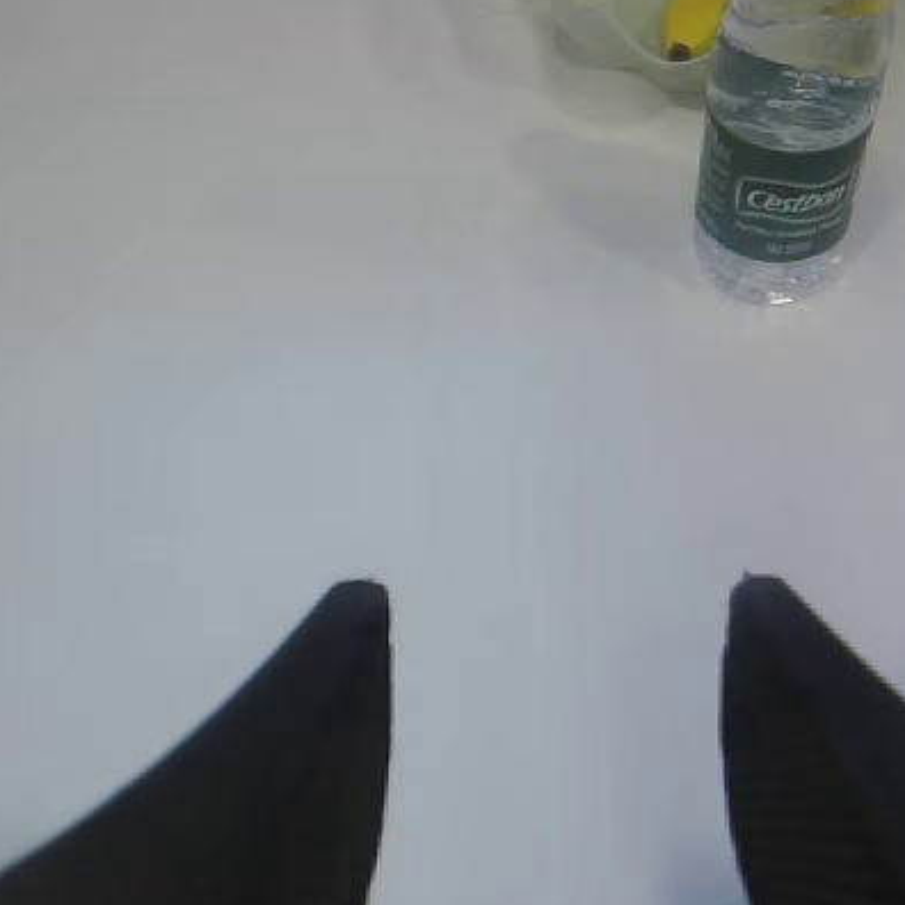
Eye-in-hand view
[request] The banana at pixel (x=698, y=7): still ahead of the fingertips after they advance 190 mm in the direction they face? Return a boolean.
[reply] true
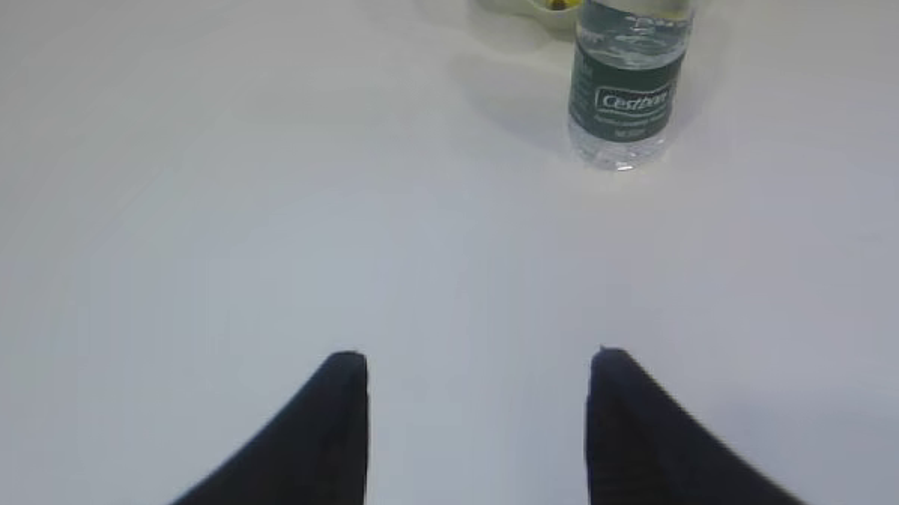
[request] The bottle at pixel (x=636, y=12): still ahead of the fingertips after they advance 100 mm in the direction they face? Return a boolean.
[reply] true
